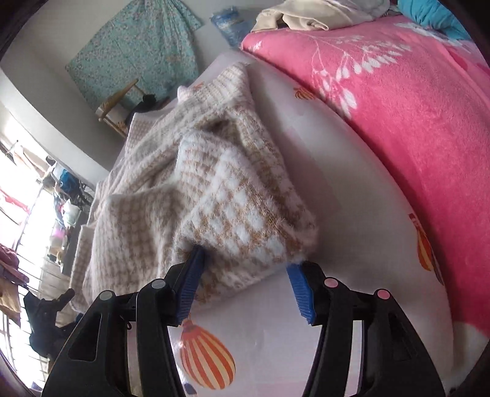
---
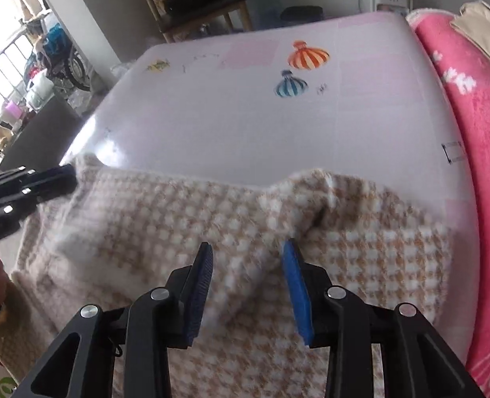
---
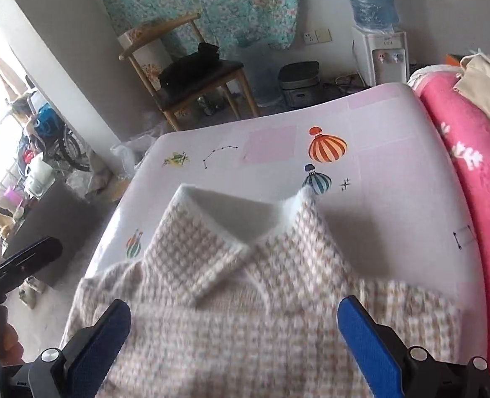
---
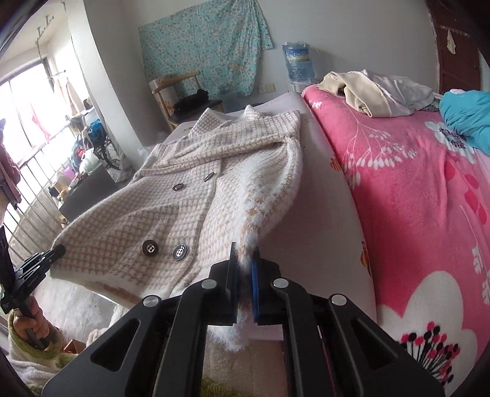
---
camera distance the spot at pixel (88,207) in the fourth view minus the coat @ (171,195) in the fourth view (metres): 0.826
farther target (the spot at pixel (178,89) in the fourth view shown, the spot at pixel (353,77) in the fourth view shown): spot at pixel (178,89) in the fourth view shown
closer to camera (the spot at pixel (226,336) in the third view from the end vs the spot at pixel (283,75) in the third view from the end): spot at pixel (226,336) in the third view from the end
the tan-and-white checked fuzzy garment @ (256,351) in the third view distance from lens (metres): 0.194
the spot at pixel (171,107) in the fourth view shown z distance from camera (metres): 1.447
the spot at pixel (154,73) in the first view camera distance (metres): 1.330
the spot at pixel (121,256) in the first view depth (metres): 0.150
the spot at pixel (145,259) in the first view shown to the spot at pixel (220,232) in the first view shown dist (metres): 0.096
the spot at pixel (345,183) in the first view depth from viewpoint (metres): 0.114
